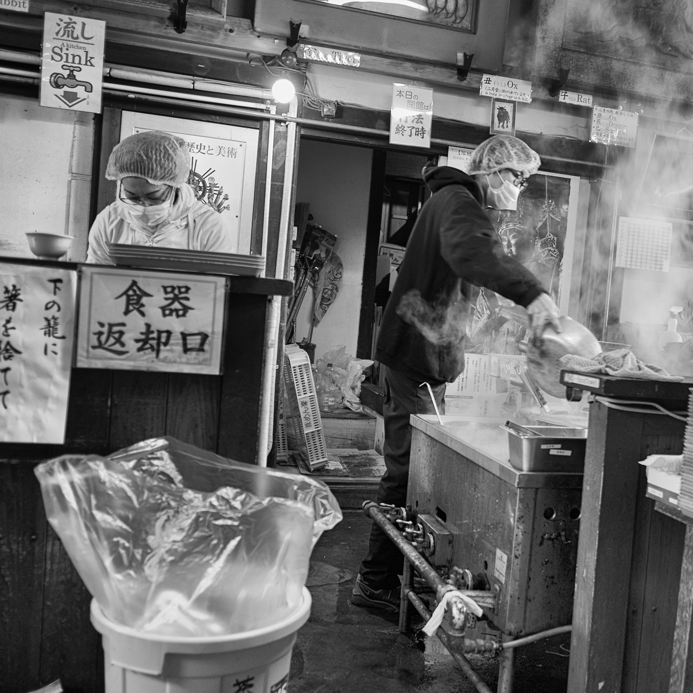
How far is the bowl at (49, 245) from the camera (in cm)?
176.0
